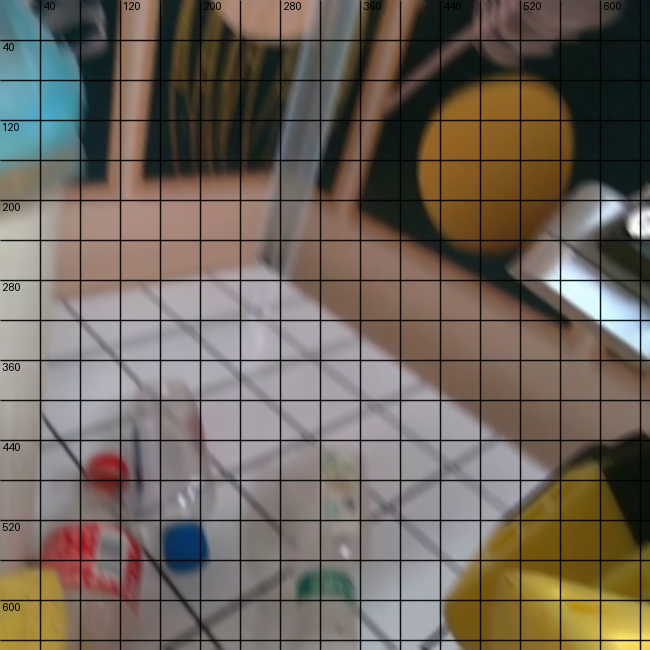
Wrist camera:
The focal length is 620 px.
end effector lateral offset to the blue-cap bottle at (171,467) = Left: 73 mm
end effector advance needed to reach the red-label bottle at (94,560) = 200 mm
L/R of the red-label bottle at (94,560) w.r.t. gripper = Left
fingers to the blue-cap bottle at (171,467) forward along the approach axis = 300 mm
